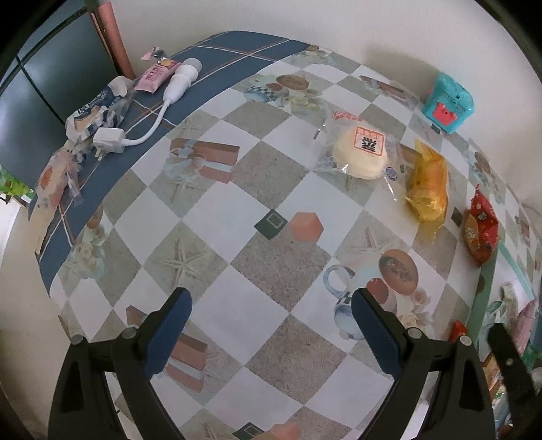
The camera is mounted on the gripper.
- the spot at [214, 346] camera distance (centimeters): 15.4
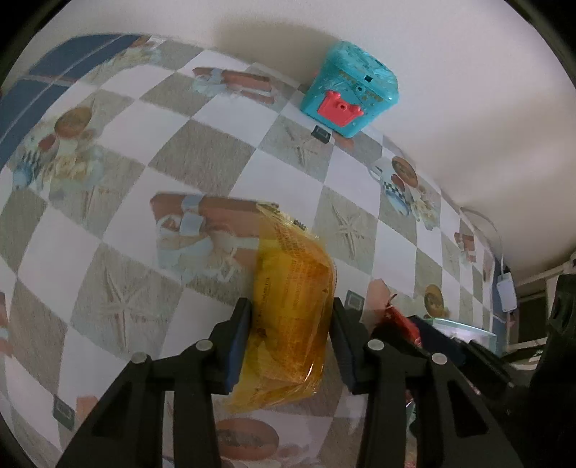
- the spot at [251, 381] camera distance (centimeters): 9.7
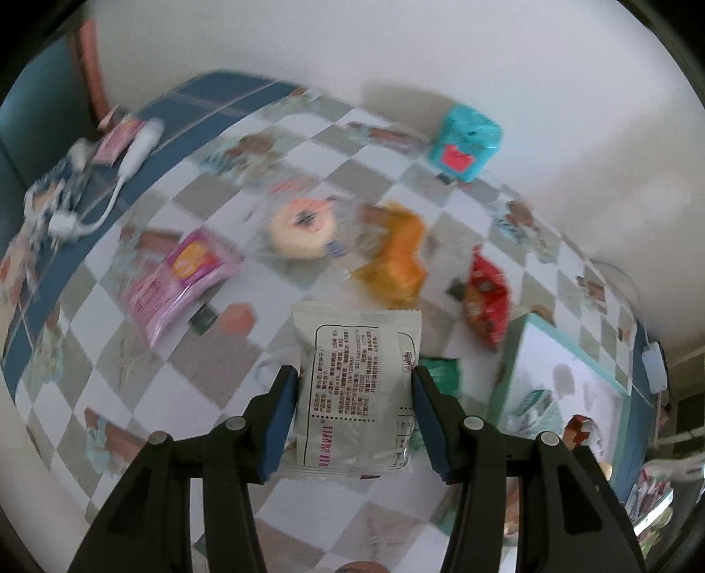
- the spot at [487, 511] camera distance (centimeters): 4.2
